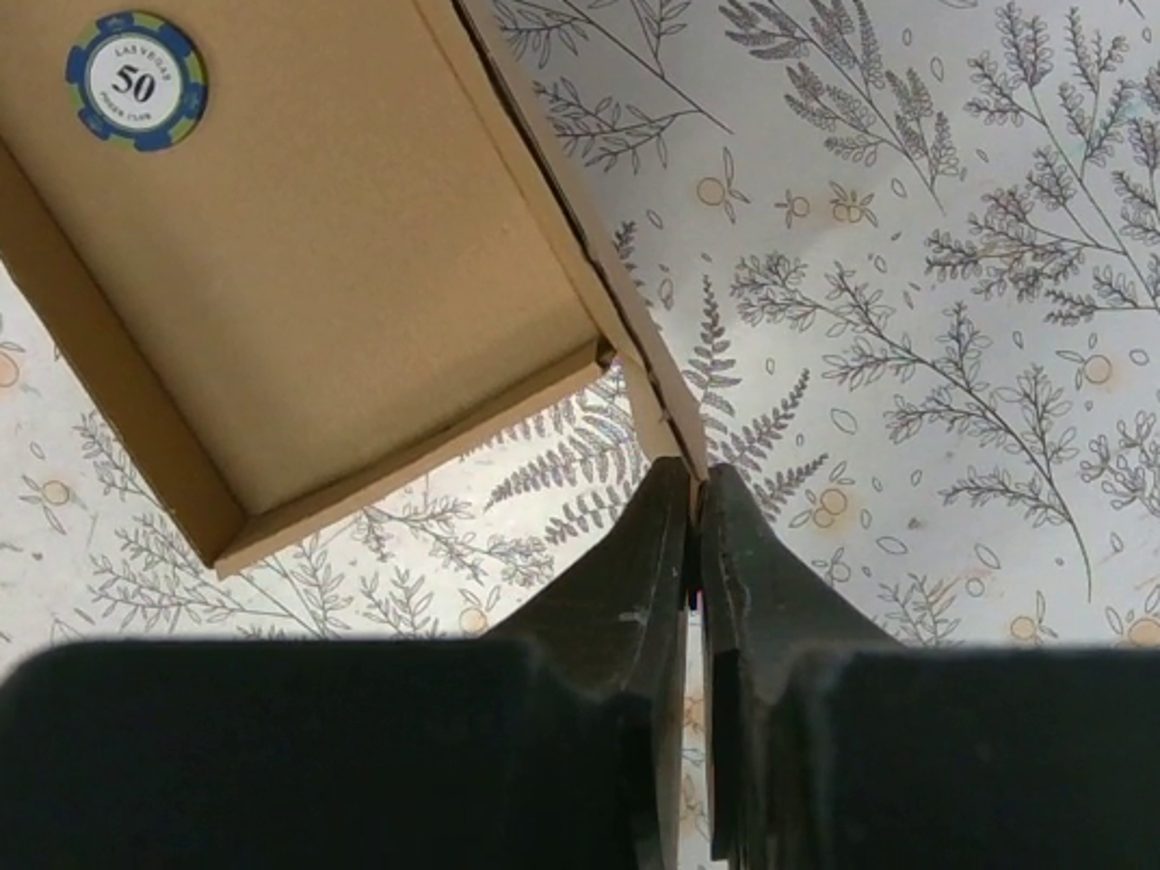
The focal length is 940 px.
**Question:** Now find how far the paper box at pixel column 325, row 286 is from the floral cloth at pixel column 1078, row 128.
(A) 16cm (B) 34cm (C) 24cm (D) 11cm
**Answer:** (C) 24cm

**Question:** How wide is the small poker chip at pixel column 135, row 59, so I know how far to open the claw?
(A) 16cm (B) 4cm (C) 6cm (D) 10cm
**Answer:** (B) 4cm

